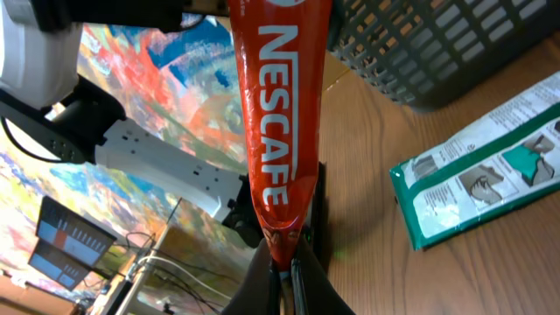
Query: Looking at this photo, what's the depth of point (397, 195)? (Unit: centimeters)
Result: 38.7 centimeters
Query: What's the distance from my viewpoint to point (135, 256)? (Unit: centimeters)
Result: 169.4 centimeters
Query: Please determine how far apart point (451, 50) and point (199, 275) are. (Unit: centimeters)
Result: 165.6 centimeters
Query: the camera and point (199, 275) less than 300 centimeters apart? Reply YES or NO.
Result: YES
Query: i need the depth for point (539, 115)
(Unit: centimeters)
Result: 29.6 centimeters
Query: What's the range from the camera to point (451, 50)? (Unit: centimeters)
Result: 37.6 centimeters
